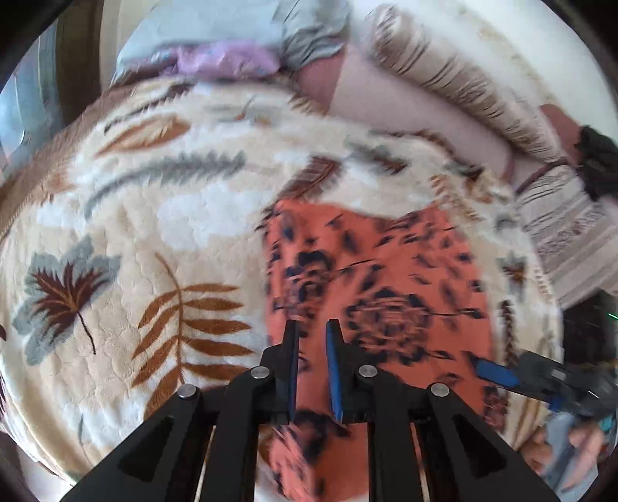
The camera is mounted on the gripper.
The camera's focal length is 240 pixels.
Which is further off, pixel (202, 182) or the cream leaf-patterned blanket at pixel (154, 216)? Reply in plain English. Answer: Pixel (202, 182) is deeper.
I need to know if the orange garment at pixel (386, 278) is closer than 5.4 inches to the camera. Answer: No.
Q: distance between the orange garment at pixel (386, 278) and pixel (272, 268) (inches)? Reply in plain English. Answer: Straight line: 3.7 inches.
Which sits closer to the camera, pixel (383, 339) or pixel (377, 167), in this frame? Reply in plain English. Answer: Pixel (383, 339) sits closer.
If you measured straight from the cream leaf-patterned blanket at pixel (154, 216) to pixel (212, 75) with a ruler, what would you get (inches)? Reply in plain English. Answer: I'd say 14.7 inches.
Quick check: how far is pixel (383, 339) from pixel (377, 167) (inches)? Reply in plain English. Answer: I get 12.5 inches.
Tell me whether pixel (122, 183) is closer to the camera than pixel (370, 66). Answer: Yes.
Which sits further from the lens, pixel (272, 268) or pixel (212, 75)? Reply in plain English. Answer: Farther: pixel (212, 75)
